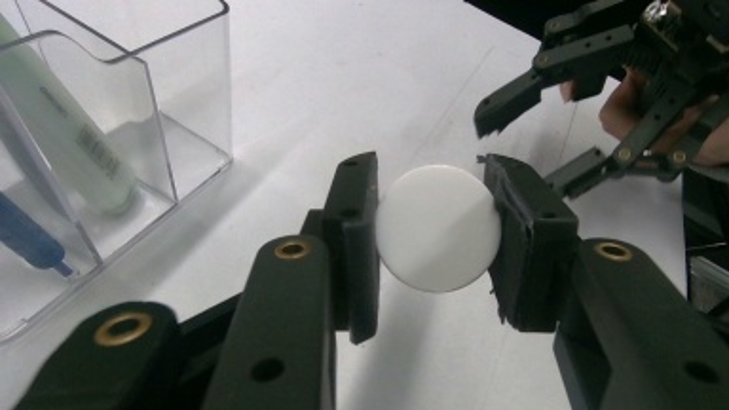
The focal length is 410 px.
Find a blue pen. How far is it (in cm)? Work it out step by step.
Pixel: (23, 236)
Endpoints: (19, 254), (41, 228)
Apparent span = sqrt((41 - 19)^2 + (254 - 228)^2) = 34 px
True span ≈ 1.2 cm
Depth = focal length * true span / apparent span = 410 * 1.2 / 34 = 14.5 cm
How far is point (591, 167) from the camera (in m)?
0.193
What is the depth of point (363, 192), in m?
0.094
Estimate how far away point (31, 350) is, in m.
0.149
